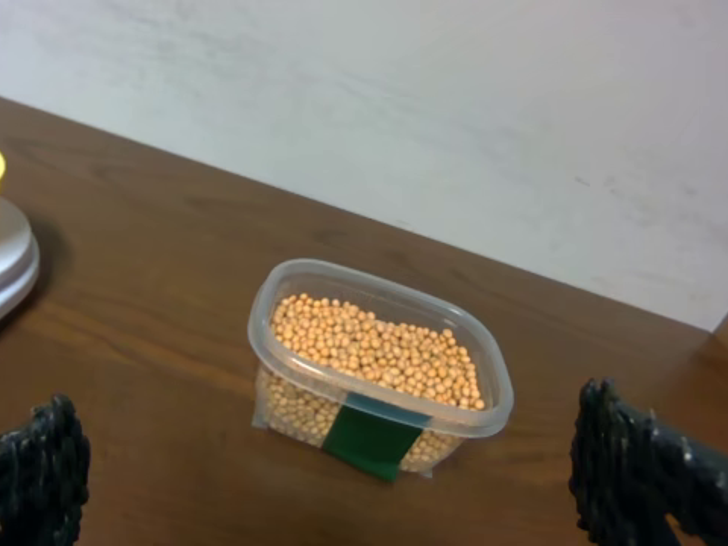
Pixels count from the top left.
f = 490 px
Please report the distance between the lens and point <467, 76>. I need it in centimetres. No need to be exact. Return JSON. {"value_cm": 55}
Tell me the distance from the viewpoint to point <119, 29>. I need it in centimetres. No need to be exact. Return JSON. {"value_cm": 52}
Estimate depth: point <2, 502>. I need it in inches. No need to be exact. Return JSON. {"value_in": 3}
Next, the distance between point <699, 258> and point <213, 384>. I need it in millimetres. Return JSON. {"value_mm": 642}
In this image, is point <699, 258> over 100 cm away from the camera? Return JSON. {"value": false}
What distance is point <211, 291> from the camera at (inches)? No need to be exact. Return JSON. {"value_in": 15}
